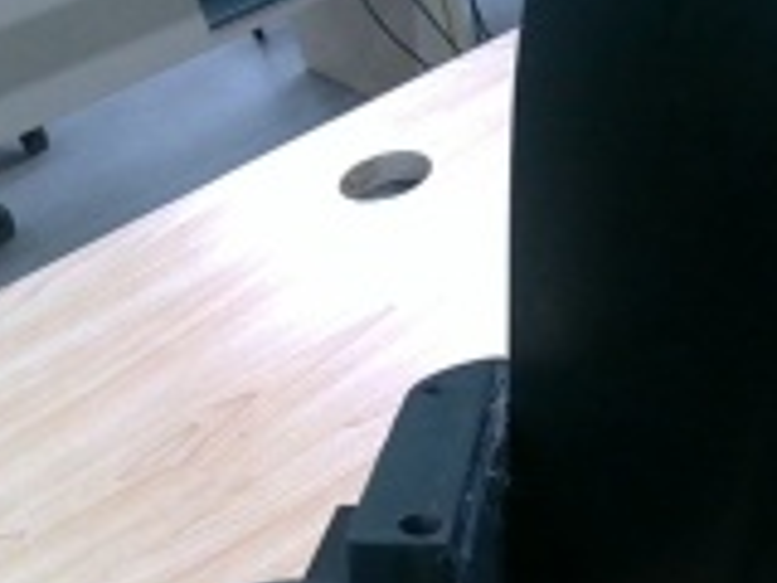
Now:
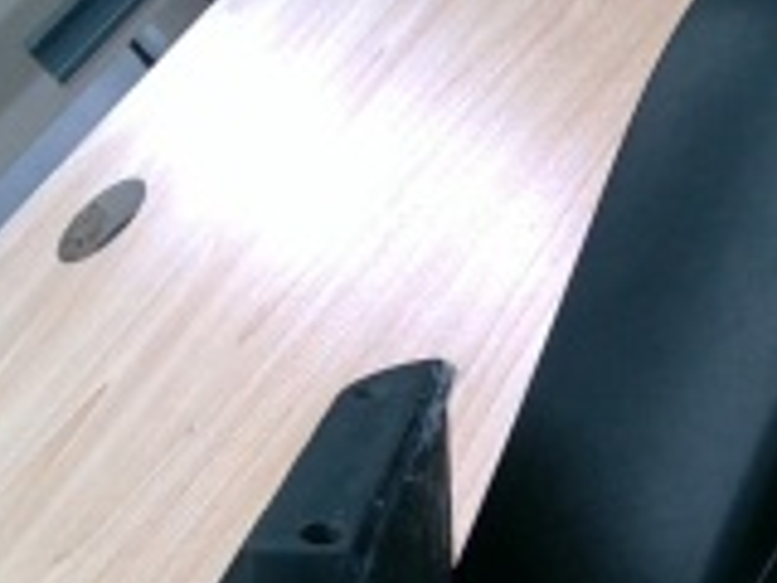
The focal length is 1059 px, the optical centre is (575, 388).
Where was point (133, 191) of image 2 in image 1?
[410, 161]
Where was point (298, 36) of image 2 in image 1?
hidden
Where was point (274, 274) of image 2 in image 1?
hidden
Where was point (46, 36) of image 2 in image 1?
out of view
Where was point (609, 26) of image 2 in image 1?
out of view
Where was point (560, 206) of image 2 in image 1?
out of view
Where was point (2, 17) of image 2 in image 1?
out of view
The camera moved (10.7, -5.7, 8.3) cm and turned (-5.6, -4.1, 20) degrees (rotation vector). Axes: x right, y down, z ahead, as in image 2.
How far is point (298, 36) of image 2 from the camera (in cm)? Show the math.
Match in image 1: hidden, so can't triangulate
Depth: about 48.8 cm
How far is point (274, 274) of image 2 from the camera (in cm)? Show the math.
Match in image 1: hidden, so can't triangulate
Depth: about 37.2 cm
